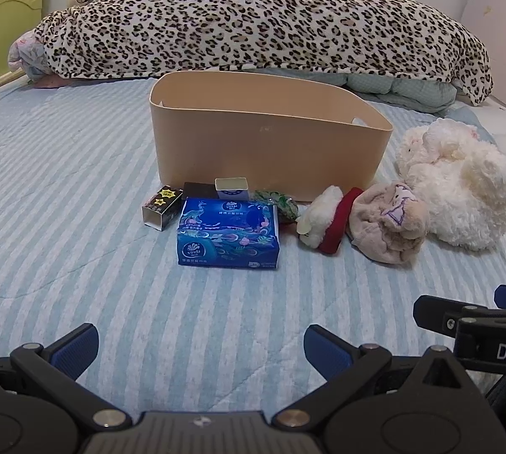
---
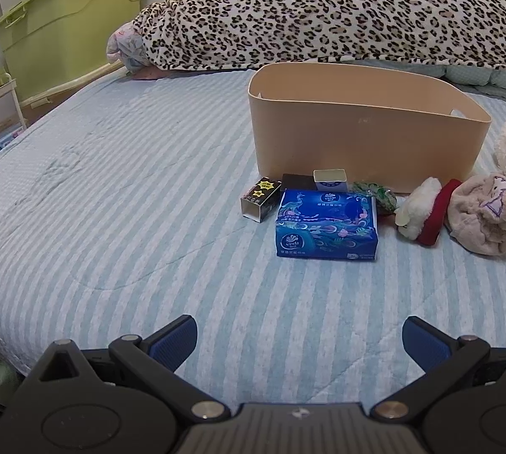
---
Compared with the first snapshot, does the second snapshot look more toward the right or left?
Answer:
Left.
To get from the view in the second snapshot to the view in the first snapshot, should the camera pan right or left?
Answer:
Right.
